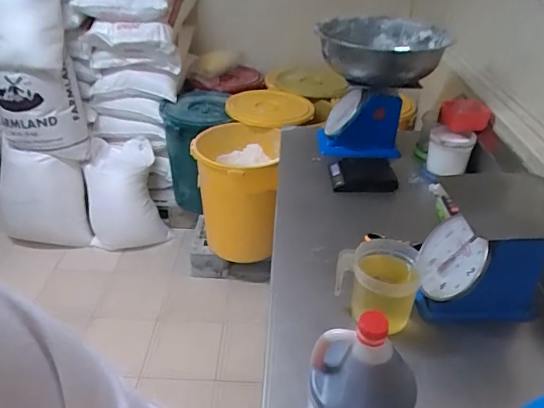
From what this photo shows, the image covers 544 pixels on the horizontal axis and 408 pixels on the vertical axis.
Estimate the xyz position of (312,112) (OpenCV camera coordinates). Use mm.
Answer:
(204, -467, 2331)

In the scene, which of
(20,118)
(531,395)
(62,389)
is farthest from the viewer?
(20,118)

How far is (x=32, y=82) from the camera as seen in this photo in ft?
7.054

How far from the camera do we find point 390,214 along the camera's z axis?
1.455 metres

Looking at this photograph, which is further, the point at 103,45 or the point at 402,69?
the point at 103,45

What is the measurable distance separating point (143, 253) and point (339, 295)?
167.7cm

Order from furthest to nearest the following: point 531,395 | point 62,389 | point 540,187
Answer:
point 540,187 > point 531,395 > point 62,389

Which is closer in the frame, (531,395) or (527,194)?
(531,395)

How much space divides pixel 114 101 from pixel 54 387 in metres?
2.565

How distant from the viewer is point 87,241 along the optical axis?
2.496 m

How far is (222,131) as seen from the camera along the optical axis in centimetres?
207.4

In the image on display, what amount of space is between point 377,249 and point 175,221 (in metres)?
1.785

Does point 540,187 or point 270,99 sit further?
point 270,99

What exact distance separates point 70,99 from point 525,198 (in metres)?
2.128

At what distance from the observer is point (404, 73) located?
1377 mm

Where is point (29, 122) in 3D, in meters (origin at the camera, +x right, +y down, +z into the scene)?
(-1.240, -0.415, 2.347)

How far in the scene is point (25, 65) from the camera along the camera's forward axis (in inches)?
87.18

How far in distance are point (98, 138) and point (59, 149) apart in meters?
0.299

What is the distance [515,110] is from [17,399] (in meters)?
1.507

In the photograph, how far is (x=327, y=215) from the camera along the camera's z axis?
148.2cm

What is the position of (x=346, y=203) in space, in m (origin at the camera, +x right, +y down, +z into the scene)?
(0.237, -0.003, 1.453)

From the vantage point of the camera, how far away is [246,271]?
2.206 metres

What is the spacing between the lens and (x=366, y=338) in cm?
59.8
